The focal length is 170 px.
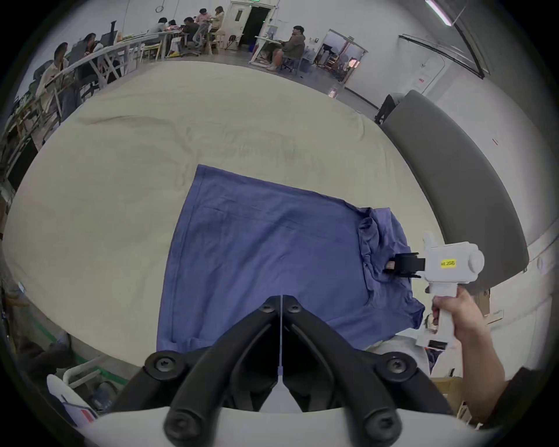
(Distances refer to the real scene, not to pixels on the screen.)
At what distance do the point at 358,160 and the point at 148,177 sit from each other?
2.108 ft

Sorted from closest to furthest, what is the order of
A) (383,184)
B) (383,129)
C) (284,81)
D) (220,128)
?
(220,128) < (383,184) < (284,81) < (383,129)

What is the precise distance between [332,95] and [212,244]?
4643 mm

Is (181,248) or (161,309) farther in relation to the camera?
(181,248)

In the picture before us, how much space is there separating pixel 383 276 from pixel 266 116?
22.52 inches

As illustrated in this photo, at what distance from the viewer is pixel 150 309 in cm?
16.3

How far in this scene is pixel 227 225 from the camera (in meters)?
0.262

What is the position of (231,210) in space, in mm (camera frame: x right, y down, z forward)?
(-84, -24, 277)

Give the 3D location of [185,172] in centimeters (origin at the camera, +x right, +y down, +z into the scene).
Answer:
(-18.3, -10.0, 27.7)

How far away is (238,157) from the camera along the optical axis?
1.121ft

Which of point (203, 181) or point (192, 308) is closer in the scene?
point (192, 308)

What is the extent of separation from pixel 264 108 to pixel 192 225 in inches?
19.19

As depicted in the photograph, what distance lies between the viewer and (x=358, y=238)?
1.165 ft

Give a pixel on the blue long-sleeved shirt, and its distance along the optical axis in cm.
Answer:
(273,254), 26.6 cm

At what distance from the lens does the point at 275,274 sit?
25.1 centimetres

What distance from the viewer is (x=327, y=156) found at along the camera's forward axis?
0.472 meters

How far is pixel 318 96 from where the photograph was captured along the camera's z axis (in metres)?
0.853

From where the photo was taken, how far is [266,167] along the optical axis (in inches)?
13.99
